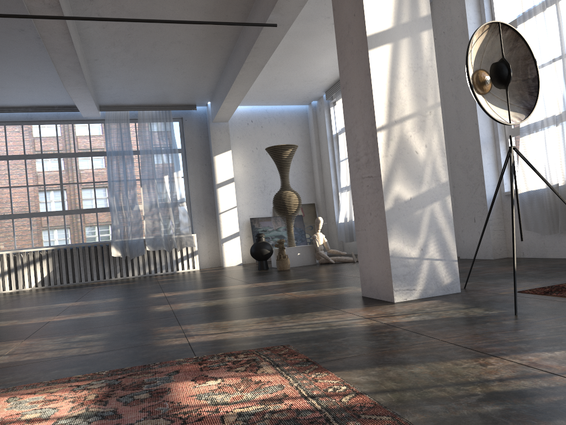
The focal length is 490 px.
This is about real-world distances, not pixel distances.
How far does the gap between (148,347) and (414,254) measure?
200 cm

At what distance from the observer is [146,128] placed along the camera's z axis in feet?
37.9

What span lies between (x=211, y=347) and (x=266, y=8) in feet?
17.0

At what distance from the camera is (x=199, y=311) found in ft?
14.0

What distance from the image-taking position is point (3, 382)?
2.39 m

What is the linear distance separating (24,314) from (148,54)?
5.01 m

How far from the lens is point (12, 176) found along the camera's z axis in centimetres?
1078

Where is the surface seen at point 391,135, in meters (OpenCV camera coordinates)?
(0.66, -0.67, 3.72)

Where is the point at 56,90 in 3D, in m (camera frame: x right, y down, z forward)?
(-4.99, -2.67, 9.86)

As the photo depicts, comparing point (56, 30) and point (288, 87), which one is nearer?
point (56, 30)

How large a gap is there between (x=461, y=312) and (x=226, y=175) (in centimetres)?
951

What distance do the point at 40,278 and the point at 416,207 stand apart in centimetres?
953

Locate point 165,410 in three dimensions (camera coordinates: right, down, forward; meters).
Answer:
(-0.47, 0.64, 1.68)

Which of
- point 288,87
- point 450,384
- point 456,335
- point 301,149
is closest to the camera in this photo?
point 450,384

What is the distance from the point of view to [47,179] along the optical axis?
11.0 m

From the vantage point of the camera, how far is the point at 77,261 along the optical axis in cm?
1081

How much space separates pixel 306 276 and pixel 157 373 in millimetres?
4616

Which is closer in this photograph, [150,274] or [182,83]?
[182,83]

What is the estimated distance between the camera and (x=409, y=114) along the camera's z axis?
12.4ft

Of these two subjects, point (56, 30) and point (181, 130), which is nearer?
point (56, 30)

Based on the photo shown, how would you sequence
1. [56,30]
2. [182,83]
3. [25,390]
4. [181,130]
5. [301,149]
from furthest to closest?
[301,149], [181,130], [182,83], [56,30], [25,390]

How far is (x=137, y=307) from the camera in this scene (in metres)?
5.00

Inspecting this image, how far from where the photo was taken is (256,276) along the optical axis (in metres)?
7.70
